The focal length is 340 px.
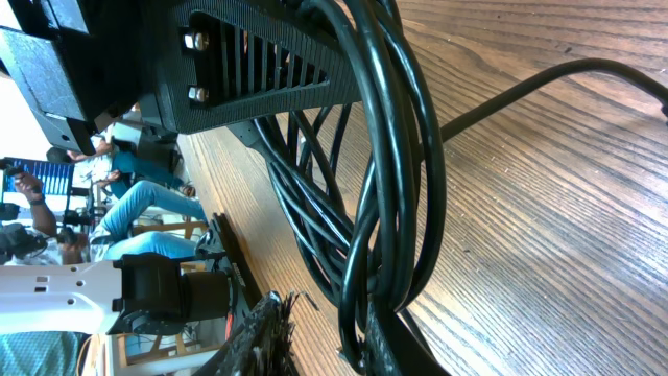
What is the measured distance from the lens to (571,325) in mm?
187

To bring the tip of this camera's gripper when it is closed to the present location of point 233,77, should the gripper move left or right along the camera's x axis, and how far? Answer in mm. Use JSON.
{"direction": "left", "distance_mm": 37}

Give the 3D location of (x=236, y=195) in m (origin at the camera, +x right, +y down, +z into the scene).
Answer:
(-0.154, 0.015, 0.552)

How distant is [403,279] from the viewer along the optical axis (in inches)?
3.48

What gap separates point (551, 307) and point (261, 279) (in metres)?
0.349

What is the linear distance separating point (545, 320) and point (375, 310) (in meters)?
0.169

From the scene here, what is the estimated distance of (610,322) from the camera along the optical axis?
174 millimetres

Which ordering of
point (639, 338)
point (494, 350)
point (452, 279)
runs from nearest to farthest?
point (639, 338) < point (494, 350) < point (452, 279)

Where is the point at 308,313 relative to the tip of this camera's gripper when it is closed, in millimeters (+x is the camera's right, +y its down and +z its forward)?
(-25, 104, 275)

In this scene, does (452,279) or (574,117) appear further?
(452,279)

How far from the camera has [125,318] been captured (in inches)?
13.78

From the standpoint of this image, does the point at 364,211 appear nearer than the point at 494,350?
Yes

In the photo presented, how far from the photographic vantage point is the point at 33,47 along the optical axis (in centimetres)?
8.9

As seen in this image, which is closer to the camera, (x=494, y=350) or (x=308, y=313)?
(x=494, y=350)

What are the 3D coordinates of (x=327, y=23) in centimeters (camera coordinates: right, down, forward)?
(-0.1, -5.5, 11.3)

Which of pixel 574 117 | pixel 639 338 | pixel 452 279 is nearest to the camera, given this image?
pixel 639 338

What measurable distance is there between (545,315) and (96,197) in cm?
323.9

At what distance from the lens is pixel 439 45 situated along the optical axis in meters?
0.274

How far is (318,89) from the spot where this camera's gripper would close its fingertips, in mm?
77

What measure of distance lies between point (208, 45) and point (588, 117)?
0.203 meters

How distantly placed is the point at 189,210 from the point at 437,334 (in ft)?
6.992

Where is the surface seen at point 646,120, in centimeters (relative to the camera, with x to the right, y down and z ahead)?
(16.0, -3.3, 17.1)

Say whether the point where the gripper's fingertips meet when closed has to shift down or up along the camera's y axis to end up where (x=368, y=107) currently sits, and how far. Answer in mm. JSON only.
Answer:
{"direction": "up", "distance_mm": 54}

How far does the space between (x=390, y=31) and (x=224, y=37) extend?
0.060m

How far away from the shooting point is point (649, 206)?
6.58 inches

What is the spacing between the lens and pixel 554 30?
0.208 metres

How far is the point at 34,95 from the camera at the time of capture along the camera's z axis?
0.100m
